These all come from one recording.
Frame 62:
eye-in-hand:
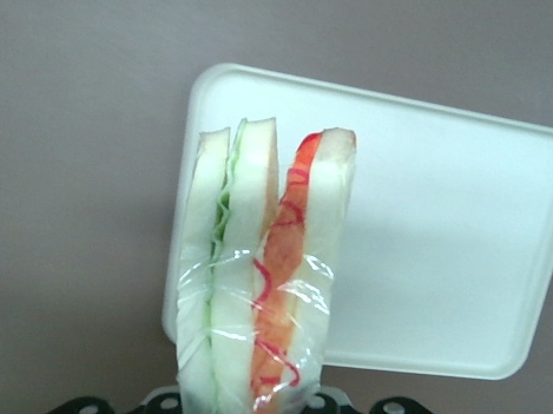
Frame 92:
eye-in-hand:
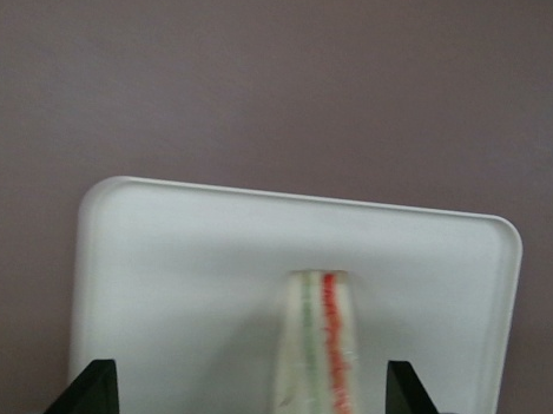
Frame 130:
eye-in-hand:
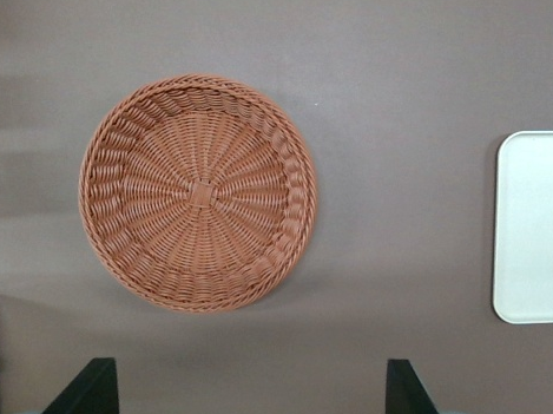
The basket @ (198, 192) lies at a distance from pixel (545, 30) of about 50.5 cm.
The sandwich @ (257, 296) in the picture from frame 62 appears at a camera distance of 11.6 cm.
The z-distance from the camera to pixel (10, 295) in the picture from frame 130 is 63.1 cm.
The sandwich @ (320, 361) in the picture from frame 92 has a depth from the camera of 35.4 cm.
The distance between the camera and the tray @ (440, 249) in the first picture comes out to 44.5 cm.
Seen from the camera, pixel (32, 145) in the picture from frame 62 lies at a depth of 39.3 cm.
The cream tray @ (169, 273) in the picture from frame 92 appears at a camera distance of 37.6 cm.
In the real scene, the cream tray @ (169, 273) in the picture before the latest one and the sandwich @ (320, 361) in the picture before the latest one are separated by 14.0 cm, point to point.
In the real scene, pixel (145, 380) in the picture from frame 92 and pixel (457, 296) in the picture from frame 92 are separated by 28.3 cm, point to point.
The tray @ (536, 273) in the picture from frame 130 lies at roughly 62.1 cm from the camera.
